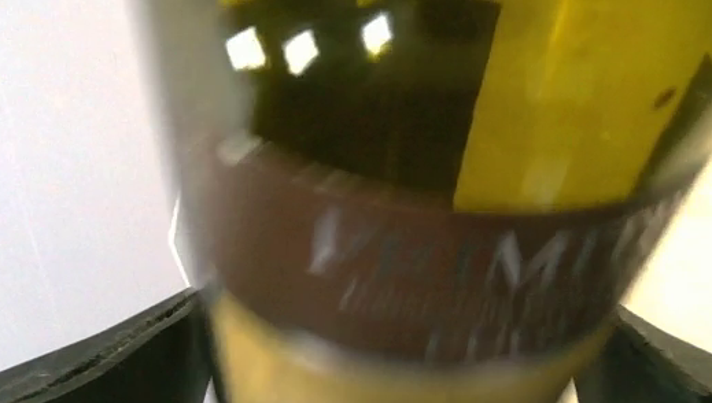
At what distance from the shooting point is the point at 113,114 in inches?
24.71

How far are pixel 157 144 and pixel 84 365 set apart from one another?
1.949ft

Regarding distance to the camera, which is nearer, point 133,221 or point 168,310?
point 168,310

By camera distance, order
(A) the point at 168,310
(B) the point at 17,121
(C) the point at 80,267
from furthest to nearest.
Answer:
(C) the point at 80,267 → (B) the point at 17,121 → (A) the point at 168,310

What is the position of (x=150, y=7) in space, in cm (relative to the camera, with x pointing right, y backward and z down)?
(-20.4, -61.5, -19.5)

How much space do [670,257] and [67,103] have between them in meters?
0.56

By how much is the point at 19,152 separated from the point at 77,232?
0.320ft

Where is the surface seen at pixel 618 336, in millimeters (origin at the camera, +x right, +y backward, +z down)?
(50, -107, 26)

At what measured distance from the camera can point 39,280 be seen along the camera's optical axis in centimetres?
63.7

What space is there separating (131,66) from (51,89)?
75 mm

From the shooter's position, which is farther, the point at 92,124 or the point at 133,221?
the point at 133,221

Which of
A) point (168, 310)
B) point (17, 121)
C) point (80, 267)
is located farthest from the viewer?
point (80, 267)

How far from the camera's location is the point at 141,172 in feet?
2.16

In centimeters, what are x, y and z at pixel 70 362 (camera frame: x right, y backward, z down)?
(-4.5, -9.9, 2.6)

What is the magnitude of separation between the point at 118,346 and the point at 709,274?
26.3 centimetres

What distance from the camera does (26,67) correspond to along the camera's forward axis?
577 millimetres

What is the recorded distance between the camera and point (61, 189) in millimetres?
623

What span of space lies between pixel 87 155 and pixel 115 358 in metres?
0.58

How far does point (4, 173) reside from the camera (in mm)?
592

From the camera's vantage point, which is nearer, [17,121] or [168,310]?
[168,310]

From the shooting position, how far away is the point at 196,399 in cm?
13.9

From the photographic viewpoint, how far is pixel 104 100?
2.032ft

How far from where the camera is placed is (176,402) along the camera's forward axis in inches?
4.94
